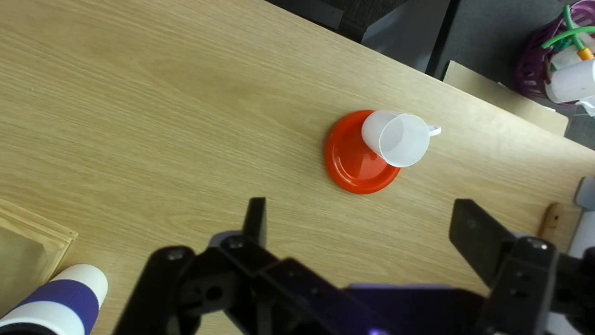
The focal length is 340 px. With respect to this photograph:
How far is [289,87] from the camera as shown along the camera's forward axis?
516mm

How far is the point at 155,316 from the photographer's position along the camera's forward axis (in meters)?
0.083

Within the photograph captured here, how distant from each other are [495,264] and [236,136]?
42.0cm

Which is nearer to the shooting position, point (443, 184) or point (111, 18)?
point (111, 18)

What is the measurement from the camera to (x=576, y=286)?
0.368 feet

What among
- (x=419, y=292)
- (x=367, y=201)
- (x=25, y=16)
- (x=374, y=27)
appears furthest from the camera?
(x=374, y=27)

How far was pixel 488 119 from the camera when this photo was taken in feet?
2.019

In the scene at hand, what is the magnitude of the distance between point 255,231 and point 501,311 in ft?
0.262

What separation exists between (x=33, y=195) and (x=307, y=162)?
37.8 cm

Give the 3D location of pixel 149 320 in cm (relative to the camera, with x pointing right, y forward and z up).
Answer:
(-3.6, 8.2, -3.6)

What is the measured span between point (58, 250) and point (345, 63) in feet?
1.565

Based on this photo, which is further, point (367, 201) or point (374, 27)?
point (374, 27)

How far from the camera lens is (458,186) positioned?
0.613 m

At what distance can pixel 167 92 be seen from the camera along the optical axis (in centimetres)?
47.4

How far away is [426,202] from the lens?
23.64 inches

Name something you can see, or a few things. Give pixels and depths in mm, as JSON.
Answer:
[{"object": "cup", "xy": [394, 139], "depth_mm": 473}, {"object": "plate", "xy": [344, 160], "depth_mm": 543}]

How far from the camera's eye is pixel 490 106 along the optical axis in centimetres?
61.5

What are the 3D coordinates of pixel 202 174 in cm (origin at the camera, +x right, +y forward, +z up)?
(-14.0, 50.0, -0.8)
